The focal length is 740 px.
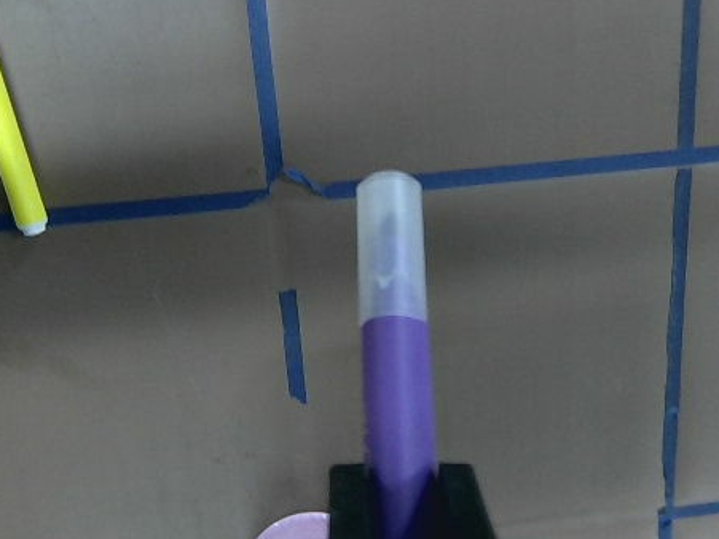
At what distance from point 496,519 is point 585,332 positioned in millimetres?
139

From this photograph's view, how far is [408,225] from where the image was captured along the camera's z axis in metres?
0.182

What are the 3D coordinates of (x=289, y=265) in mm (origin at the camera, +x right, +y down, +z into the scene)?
(-40, -2, 423)

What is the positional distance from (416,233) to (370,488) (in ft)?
0.206

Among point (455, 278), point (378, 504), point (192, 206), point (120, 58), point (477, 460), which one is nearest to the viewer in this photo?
point (378, 504)

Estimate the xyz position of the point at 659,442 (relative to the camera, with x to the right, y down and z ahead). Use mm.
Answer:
(196, 113, 490)

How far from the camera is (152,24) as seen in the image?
1.227ft

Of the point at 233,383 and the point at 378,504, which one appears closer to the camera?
the point at 378,504

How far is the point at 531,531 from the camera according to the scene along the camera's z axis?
49.9 centimetres

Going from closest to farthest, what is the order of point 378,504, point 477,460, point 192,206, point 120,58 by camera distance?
point 378,504 < point 120,58 < point 192,206 < point 477,460

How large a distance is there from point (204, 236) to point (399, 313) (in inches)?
10.24

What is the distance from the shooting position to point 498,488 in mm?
486

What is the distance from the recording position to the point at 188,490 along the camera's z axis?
0.459 meters

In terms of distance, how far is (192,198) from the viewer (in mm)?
404

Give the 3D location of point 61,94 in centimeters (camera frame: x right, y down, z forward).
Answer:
(-15.5, -9.1, 37.9)

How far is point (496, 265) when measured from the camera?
1.437 ft

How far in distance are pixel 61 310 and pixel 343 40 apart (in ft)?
0.711

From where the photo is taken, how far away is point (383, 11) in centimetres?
38.6

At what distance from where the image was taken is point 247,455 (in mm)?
457

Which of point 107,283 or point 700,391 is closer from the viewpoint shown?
point 107,283

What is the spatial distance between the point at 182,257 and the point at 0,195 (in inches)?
3.96

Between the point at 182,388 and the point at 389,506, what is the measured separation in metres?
0.306

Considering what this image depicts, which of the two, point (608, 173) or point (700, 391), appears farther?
point (700, 391)
